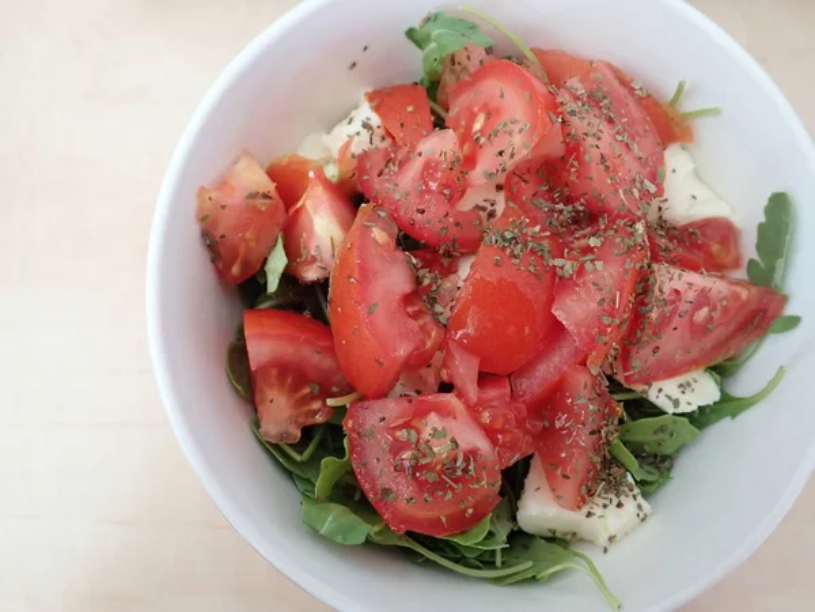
Guess how far the arugula leaf at (732, 404) is from the lens. Report lengths in cm. Number only. Answer: 28
What's the span of the mozzarella cheese chunk at (582, 521) along its longest direction? Report lengths in cm. Number only. Answer: 3
